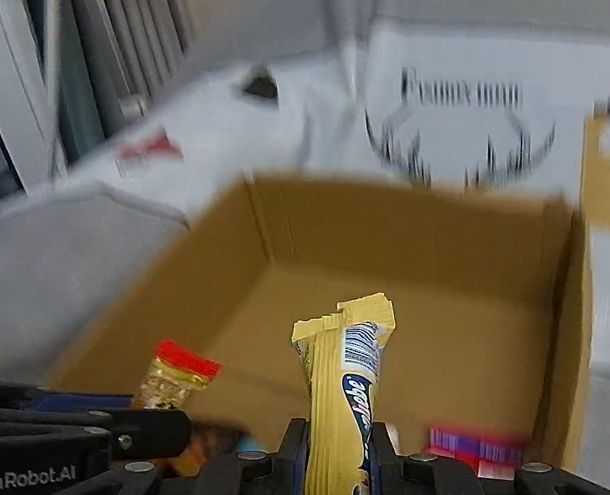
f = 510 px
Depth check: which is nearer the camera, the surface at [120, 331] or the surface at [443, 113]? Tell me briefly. I'd say the surface at [120, 331].
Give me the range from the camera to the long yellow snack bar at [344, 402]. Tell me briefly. It's 13.2 cm away.
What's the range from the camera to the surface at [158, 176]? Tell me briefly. Somewhere near 42.7 cm.
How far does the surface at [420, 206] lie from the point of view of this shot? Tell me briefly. It's roughly 38.3 cm from the lens.
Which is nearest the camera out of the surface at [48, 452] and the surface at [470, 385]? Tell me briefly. The surface at [48, 452].
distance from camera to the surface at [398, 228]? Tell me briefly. That's 40.2 cm.
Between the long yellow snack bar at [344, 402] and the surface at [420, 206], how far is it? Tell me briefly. About 27.2 cm.
